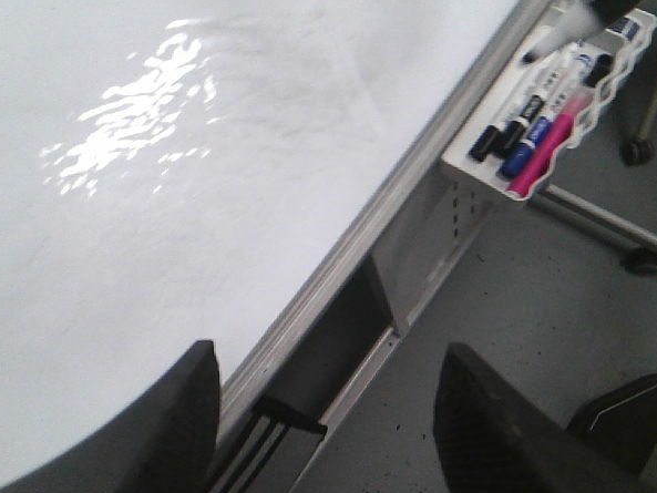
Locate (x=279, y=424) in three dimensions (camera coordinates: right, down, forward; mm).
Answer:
(-41, 151, 473)

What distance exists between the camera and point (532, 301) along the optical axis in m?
1.10

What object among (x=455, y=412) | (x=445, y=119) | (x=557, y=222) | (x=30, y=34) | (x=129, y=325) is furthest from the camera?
(x=557, y=222)

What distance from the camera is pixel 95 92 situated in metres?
0.23

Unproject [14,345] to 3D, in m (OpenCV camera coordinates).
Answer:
(-0.131, 0.041, 0.233)

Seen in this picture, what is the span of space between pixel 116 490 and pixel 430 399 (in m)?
1.06

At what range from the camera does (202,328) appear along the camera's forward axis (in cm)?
27.4

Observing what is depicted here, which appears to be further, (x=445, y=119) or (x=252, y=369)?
(x=445, y=119)

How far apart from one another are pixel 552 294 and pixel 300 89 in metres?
0.96

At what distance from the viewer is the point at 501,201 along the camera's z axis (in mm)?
469

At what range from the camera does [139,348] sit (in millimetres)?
260

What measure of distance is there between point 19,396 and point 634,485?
0.24 m

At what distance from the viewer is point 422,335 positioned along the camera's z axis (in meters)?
1.12

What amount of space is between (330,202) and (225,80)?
0.08 meters

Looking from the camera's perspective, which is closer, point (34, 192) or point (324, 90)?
point (34, 192)

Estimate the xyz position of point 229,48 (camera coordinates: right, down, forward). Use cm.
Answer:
(-4.7, -9.5, 25.9)

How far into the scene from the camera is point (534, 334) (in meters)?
1.08

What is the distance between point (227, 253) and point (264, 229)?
22 millimetres

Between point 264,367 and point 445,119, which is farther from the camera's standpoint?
point 445,119

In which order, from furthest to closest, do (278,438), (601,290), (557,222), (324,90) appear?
(557,222) > (601,290) > (278,438) > (324,90)

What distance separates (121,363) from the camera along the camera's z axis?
25.7 centimetres

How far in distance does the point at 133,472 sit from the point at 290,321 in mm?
228

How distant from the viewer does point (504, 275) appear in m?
1.13
